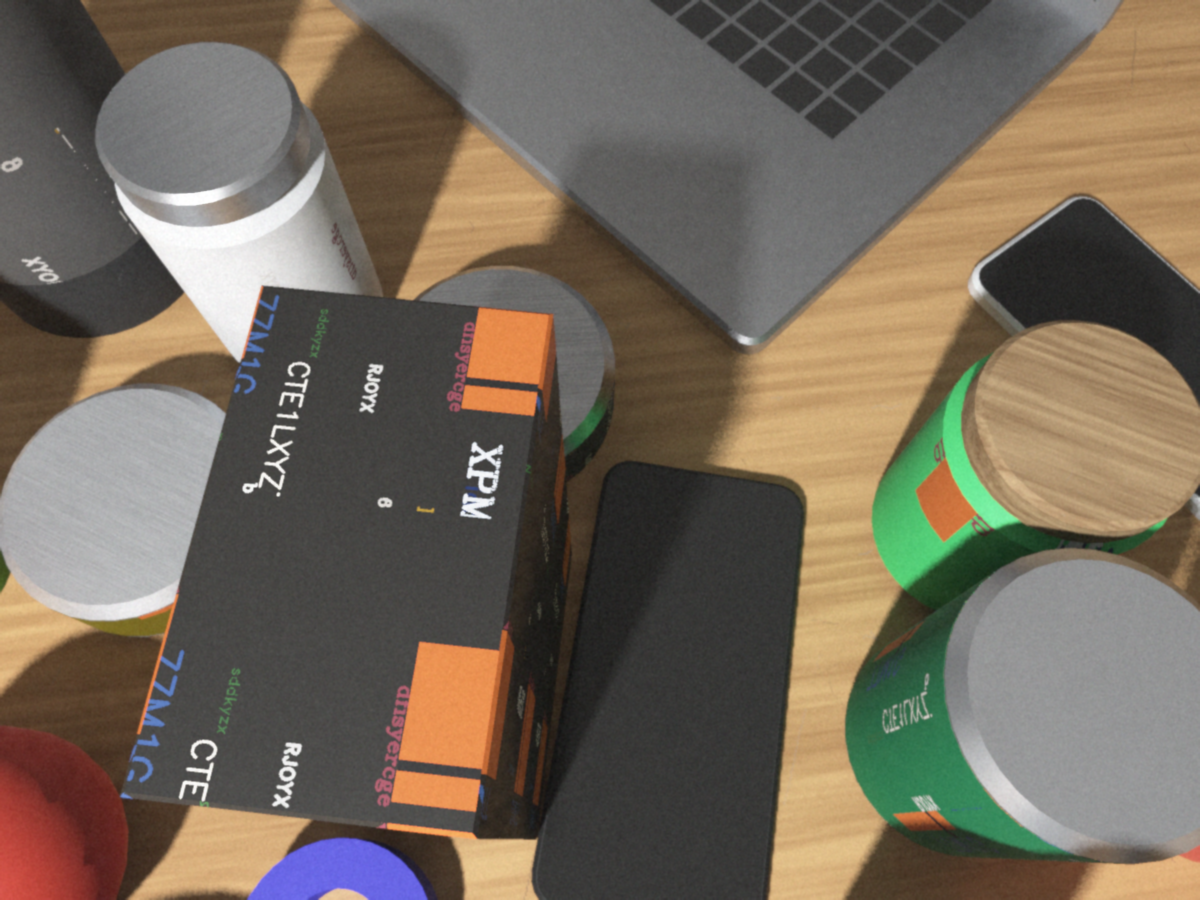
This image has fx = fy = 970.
Q: Let me know the depth of the box seen at x=372, y=575. In cm, please.
A: 17.2
Q: Let me know the depth of point x=379, y=888. In cm, please.
A: 29.7
Q: Let me know the depth of the jar seen at x=230, y=182. In cm, please.
A: 27.6
Q: Let me know the depth of point x=408, y=51. In cm, please.
A: 42.8
Q: Let me know the depth of the can seen at x=1040, y=716. In cm, please.
A: 22.8
Q: Let me know the depth of point x=1106, y=632. In cm, please.
A: 23.6
Q: Work out how far point x=1185, y=177 is from the camera's viewpoint. In cm, please.
A: 42.0
